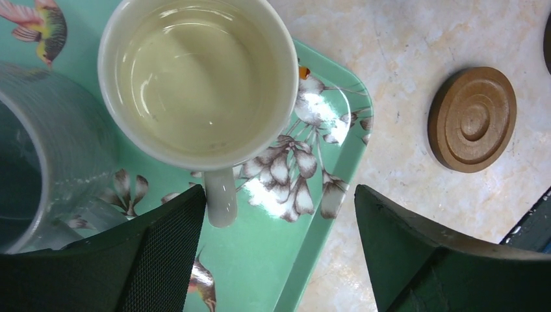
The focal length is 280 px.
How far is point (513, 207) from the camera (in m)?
0.34
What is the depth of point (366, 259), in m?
0.13
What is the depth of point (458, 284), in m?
0.06
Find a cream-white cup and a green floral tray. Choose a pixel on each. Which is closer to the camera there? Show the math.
Cream-white cup: at (198, 78), depth ≈ 14.6 cm
Green floral tray: at (312, 260), depth ≈ 24.8 cm
Compare the depths: 14.6 < 24.8
Answer: cream-white cup
